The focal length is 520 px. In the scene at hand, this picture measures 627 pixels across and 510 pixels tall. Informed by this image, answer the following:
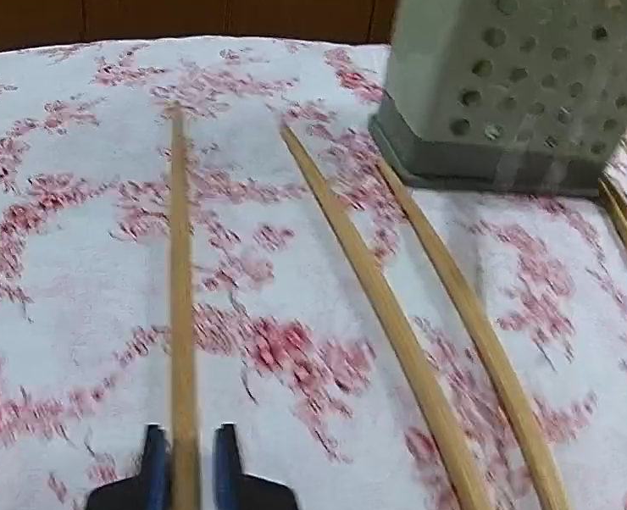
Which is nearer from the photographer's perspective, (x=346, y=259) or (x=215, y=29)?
(x=346, y=259)

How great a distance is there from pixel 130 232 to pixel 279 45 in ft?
0.611

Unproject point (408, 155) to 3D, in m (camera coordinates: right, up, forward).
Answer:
(0.042, 0.043, 0.221)

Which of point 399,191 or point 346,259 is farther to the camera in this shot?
point 399,191

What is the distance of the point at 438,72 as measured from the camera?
0.628ft

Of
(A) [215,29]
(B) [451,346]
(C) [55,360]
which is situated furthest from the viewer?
(A) [215,29]

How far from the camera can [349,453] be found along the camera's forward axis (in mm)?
131

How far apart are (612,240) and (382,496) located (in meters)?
0.186

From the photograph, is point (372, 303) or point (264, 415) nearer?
point (264, 415)

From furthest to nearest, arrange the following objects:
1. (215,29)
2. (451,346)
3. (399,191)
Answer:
(215,29) > (399,191) > (451,346)

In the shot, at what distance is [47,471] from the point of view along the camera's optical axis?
10.9cm

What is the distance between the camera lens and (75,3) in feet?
3.643

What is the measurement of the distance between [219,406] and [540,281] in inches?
5.37

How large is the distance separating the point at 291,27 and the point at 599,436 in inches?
53.43

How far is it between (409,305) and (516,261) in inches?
2.35

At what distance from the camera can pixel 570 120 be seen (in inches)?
8.57

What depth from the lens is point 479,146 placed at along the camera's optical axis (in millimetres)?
219

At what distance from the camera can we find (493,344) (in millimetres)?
164

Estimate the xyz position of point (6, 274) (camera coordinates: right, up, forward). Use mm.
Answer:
(-100, -5, 150)

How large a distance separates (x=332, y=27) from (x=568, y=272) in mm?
1299

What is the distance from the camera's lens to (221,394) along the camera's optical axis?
136mm

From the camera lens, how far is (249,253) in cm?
17.7

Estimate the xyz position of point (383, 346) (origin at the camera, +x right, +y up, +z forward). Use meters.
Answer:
(0.022, -0.028, 0.159)
